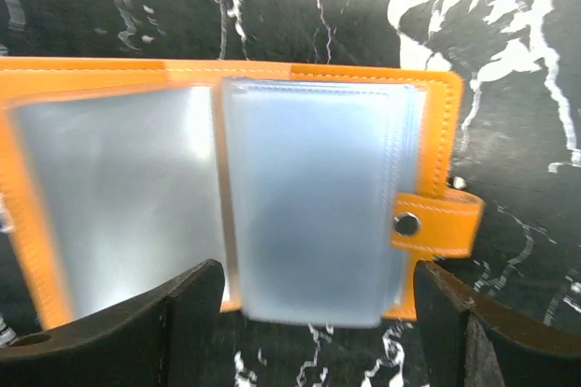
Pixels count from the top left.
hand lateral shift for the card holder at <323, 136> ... 0.4 cm to the right
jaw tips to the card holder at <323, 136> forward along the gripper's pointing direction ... 3.0 cm
